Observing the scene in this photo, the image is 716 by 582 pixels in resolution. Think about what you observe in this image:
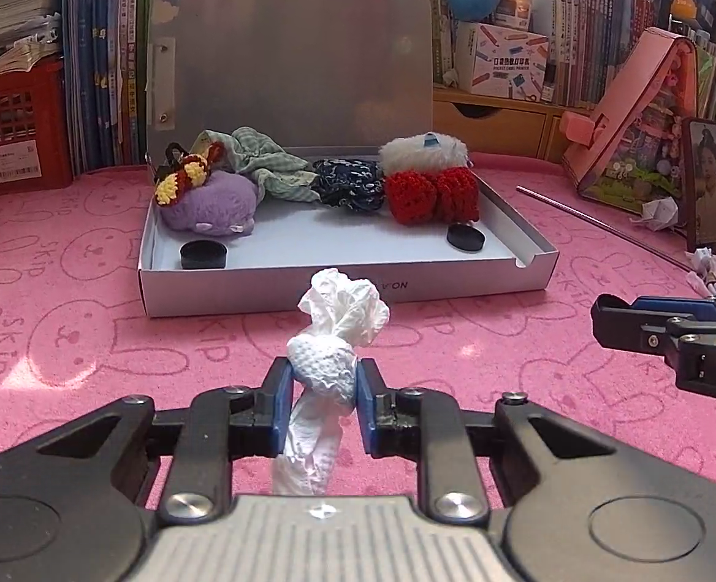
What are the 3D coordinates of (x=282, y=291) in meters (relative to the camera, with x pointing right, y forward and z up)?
(-0.046, 0.279, 0.000)

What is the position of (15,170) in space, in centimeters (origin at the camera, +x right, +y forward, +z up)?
(-37.1, 38.4, 12.6)

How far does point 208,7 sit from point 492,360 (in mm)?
433

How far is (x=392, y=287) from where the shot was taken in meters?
0.299

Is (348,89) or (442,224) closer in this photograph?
(442,224)

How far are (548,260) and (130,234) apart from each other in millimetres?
336

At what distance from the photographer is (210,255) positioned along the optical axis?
0.311 meters

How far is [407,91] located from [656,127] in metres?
0.329

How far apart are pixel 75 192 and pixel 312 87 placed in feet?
0.919

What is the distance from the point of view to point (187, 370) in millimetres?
239

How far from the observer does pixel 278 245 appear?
1.160ft

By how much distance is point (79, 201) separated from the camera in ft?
1.280

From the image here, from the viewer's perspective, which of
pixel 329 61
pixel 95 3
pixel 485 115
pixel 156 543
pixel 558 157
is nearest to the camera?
pixel 156 543

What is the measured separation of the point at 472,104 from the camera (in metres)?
0.548

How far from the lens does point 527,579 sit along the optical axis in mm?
47

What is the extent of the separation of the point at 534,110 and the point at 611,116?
113 millimetres

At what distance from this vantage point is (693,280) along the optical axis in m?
0.386

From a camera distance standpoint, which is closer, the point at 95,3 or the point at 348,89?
the point at 95,3

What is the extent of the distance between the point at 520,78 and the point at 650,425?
48.2 centimetres

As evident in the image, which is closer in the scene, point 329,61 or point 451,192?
point 451,192

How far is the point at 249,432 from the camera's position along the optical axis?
0.331 ft

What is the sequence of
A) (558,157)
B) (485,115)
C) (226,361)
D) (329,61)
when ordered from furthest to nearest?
(558,157) > (485,115) > (329,61) > (226,361)

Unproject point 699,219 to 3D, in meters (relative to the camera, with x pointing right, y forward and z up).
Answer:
(0.414, 0.434, 0.077)
